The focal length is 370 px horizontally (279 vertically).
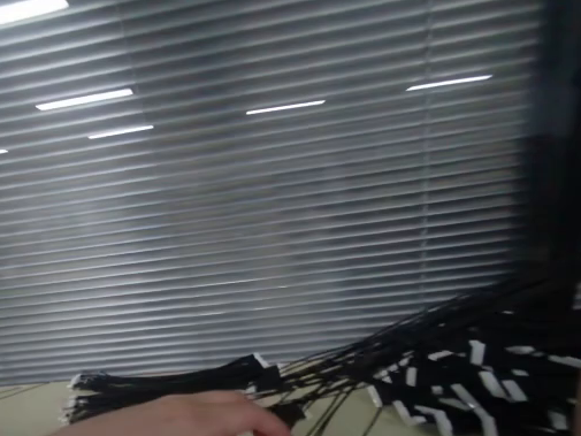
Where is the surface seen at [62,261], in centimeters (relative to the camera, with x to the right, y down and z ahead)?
(-34.8, 7.7, 50.6)

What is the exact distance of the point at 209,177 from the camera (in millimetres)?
544

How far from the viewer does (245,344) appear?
556 mm

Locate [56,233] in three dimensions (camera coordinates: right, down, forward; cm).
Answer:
(-35.1, 1.9, 50.4)

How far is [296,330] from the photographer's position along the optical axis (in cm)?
57.8

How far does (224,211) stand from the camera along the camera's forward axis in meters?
0.548

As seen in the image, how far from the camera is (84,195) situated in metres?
0.512

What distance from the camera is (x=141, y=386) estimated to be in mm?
473

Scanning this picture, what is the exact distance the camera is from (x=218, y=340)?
55.7 cm

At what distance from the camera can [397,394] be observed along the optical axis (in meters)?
0.440

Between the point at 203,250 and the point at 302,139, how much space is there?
237 millimetres

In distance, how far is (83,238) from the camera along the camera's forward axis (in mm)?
510

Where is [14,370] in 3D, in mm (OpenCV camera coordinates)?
(-496, 359, 511)
